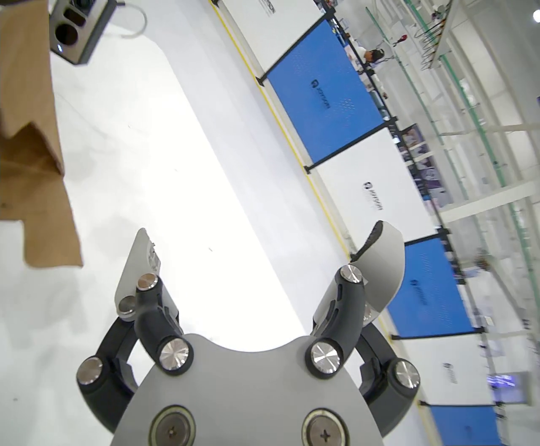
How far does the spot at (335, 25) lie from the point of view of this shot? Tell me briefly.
The spot at (335, 25) sits about 2.20 metres away.
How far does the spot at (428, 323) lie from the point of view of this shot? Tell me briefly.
The spot at (428, 323) sits about 2.71 metres away.
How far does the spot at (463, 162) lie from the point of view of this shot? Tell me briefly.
The spot at (463, 162) sits about 3.16 metres away.
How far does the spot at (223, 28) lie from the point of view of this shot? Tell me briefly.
The spot at (223, 28) sits about 2.45 metres away.
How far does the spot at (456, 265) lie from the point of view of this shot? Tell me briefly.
The spot at (456, 265) sits about 2.44 metres away.
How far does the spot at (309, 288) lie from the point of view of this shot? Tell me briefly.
The spot at (309, 288) sits about 1.85 metres away.
